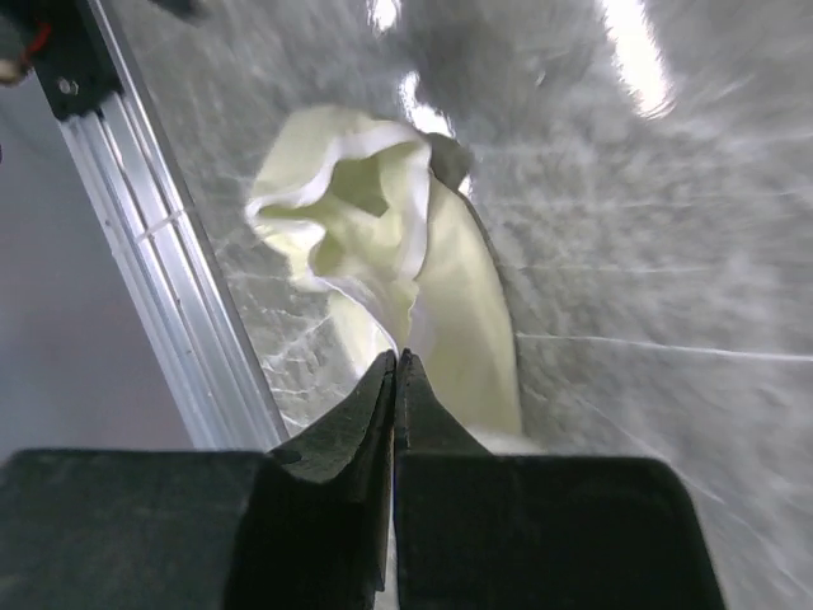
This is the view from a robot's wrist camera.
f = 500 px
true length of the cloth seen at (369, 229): 231 mm
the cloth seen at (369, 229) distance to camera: 277 mm
